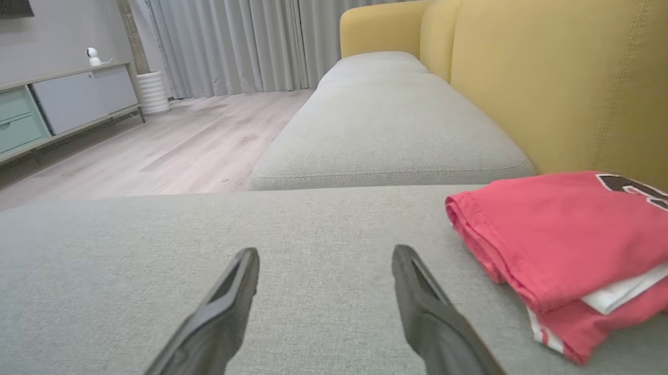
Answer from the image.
Q1. How far off is the folded red garment at (591, 245) from whoever took this picture?
A1. 22.3 cm.

Q2. Check the photo: how much farther is pixel (44, 189) than pixel (5, 313)?
A2. 139.9 cm.

Q3. What's the distance from my viewpoint to pixel (464, 99)?
A3. 100.2 cm.

Q4. How far is pixel (34, 334) from where the picture was taken?
A4. 24.2 cm.

Q5. Pixel (517, 229) vs pixel (133, 36): is the first one farther from the camera?
A5. No.

Q6. depth from camera for pixel (664, 104)
A6. 47.6 cm.

